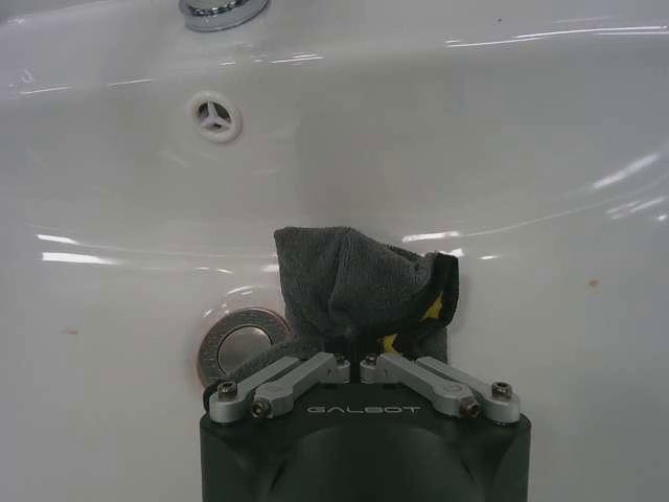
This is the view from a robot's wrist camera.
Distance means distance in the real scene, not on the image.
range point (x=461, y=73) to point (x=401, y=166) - 0.06 m
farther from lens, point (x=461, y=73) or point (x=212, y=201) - Point (x=212, y=201)
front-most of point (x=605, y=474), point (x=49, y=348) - Point (x=605, y=474)
